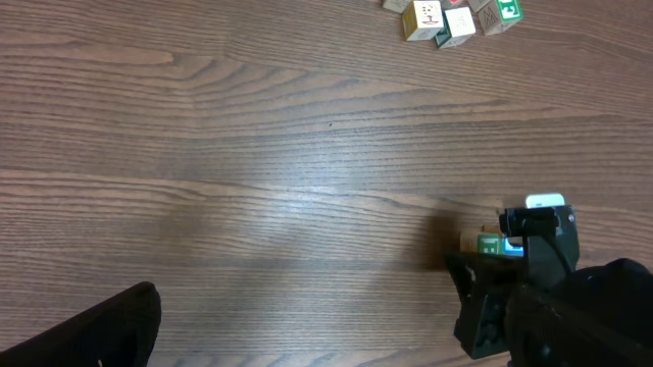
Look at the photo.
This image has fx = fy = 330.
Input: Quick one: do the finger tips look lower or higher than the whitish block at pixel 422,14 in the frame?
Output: lower
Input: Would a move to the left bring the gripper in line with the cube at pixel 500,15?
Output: no
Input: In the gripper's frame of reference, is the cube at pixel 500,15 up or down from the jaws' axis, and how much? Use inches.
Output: up by 3.2 in
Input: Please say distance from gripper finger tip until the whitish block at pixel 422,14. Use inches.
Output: 13.4 in
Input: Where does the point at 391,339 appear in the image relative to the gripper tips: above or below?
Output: below
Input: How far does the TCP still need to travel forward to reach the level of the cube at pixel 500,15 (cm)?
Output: 33.8 cm
